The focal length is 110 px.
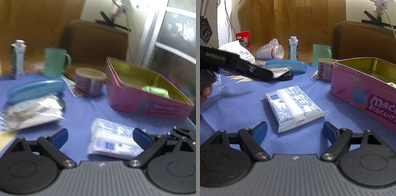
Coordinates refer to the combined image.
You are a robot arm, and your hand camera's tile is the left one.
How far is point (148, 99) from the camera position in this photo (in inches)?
10.04

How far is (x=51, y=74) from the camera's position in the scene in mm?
377

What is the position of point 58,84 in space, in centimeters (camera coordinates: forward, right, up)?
(24.9, -9.1, 3.1)

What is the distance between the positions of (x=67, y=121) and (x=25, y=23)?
422 millimetres

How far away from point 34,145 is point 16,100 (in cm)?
15.7

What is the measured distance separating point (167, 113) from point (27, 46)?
22.23 inches

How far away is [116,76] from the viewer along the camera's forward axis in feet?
0.932

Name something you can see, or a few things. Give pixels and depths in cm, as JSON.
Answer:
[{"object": "small white-and-blue tissue pack", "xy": [111, 140], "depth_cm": 17.1}, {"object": "carton", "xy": [17, 59], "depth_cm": 28.4}, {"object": "green mug", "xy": [55, 61], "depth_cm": 36.2}, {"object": "pink biscuit tin", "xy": [144, 105], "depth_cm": 26.5}, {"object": "blue case", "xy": [35, 90], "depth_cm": 21.2}, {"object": "round can", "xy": [90, 81], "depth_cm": 28.0}]

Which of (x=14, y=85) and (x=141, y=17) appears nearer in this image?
(x=14, y=85)

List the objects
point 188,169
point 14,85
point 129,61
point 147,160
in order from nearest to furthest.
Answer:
point 188,169 → point 147,160 → point 14,85 → point 129,61

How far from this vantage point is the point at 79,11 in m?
0.378

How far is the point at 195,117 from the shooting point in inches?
16.74

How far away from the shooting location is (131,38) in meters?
0.593

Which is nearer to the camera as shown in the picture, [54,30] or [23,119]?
[23,119]

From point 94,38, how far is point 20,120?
1.468ft

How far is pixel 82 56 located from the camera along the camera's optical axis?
0.478m

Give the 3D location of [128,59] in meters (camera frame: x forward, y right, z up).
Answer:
(0.683, 0.198, 0.251)

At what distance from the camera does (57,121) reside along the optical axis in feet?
0.657
